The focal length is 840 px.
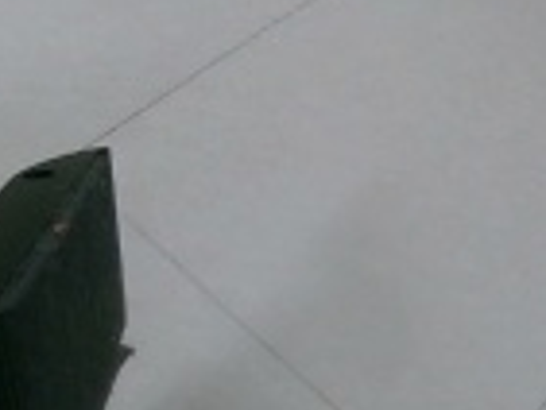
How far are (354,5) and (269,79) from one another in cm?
3.1

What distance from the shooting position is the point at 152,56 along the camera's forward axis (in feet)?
0.575

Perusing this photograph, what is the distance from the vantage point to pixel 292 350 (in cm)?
14.1

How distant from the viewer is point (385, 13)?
19.1 centimetres

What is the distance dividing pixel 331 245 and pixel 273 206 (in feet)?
0.043

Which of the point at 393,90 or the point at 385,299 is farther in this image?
the point at 393,90

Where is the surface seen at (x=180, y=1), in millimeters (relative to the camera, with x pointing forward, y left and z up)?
(185, 19, 43)

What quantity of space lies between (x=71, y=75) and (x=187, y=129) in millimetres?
26

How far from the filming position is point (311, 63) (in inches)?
7.07

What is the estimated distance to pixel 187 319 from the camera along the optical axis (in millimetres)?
142

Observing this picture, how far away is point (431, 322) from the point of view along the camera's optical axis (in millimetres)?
147

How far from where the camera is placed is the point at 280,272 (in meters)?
0.149

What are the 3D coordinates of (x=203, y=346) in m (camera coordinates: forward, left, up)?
(0.139, 0.011, -0.024)

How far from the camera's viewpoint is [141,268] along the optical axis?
0.480 feet

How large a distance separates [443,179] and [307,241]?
32mm

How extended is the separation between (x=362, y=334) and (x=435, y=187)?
37 millimetres

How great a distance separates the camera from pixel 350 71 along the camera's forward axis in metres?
0.180

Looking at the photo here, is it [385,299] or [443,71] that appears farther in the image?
[443,71]

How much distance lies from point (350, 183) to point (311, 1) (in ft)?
0.162

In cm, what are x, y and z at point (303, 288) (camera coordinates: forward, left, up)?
(14.8, -0.6, -1.5)
